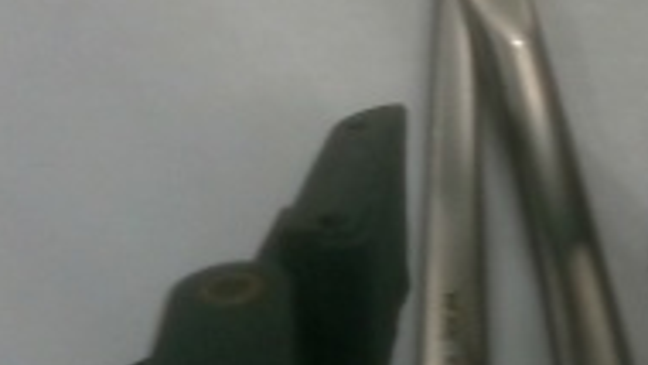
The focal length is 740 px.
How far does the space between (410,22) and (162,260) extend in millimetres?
62

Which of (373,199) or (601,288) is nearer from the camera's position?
(373,199)

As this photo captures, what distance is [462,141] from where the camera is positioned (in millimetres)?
127

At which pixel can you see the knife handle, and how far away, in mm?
(547, 165), 123 mm

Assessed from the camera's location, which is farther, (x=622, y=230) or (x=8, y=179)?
(x=8, y=179)

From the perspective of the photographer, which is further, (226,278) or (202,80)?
(202,80)

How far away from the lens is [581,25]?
126 mm

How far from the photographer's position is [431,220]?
118mm

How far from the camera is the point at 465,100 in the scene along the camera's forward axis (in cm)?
12.7

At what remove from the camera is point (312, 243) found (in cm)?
7.4

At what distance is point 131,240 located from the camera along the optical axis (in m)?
0.143

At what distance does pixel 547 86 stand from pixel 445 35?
2.0 centimetres

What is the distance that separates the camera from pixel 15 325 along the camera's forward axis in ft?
0.486

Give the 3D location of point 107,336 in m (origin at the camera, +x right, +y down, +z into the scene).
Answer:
(-0.038, 0.027, 0.145)

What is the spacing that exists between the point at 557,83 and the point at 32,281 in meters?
0.101

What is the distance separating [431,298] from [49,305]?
73 millimetres

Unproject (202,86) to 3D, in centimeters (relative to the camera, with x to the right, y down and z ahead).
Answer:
(-2.1, -1.8, 13.9)

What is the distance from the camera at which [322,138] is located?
13.6 cm

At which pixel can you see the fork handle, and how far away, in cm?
(455, 267), 11.4 cm
